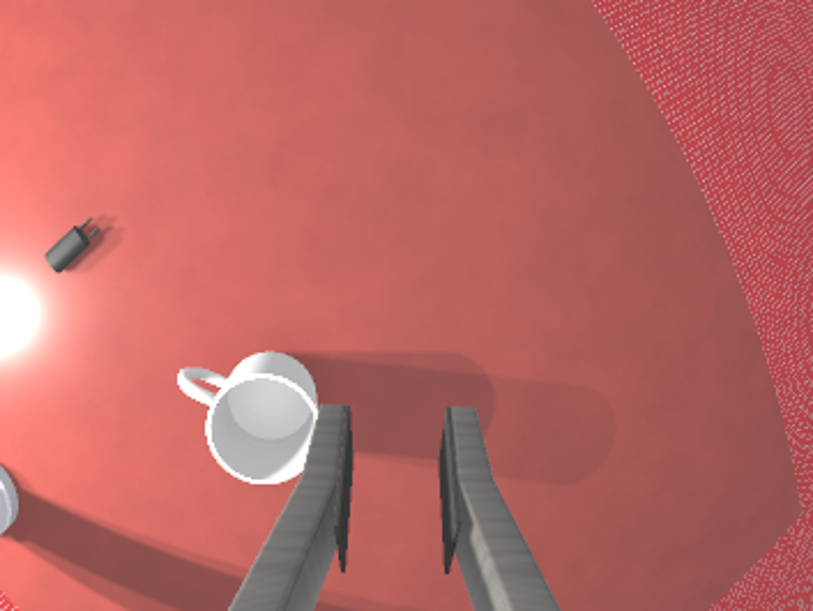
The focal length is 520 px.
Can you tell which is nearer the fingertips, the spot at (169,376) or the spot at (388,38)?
the spot at (169,376)

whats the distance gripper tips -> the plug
40.9 centimeters

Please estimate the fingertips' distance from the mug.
35.7 centimeters

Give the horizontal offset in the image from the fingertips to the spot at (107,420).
left: 27.3 centimeters

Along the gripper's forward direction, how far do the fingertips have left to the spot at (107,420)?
21.0 centimeters

